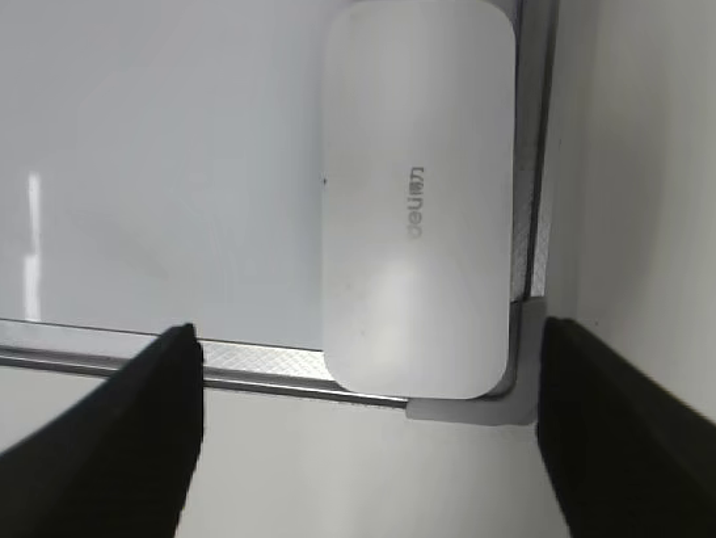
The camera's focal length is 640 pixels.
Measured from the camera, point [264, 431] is 26 centimeters away.
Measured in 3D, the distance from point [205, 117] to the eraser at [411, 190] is 8 centimeters.
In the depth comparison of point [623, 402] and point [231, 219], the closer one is point [623, 402].
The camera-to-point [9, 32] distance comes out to 25 centimeters.
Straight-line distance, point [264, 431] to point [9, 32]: 18 centimeters.
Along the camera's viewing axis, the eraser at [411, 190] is 22 centimeters out.
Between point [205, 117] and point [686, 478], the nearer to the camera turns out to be point [686, 478].
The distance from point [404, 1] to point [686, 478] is 19 centimeters.
